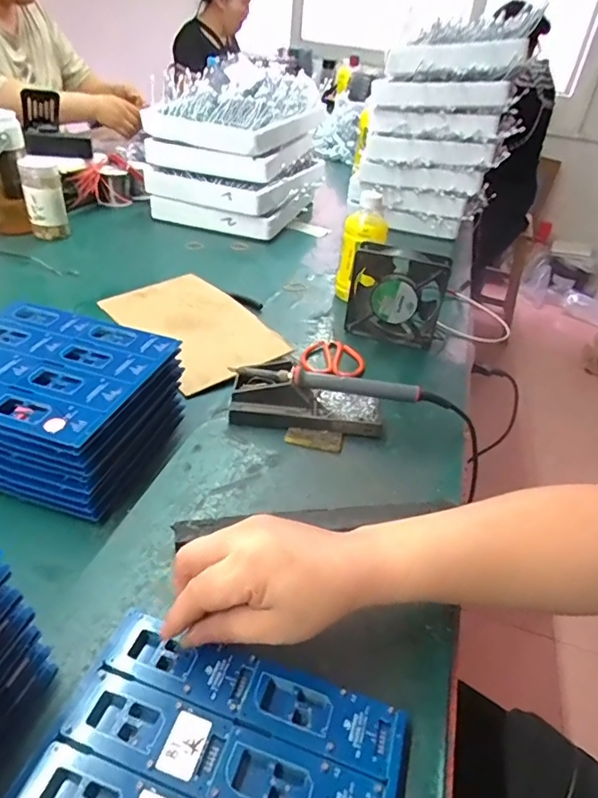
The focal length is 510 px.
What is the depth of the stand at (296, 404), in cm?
53.3
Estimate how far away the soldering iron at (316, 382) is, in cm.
53.0
